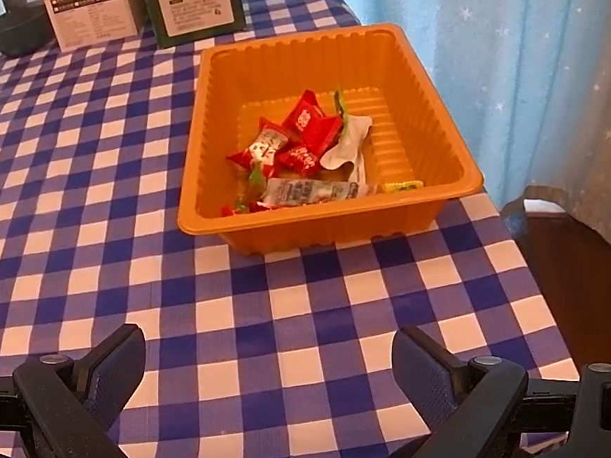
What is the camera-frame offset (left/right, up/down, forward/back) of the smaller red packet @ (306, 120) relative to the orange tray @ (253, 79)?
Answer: 0.052 meters to the right; 0.058 meters down; 0.072 meters back
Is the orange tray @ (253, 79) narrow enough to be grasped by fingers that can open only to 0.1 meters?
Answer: nope
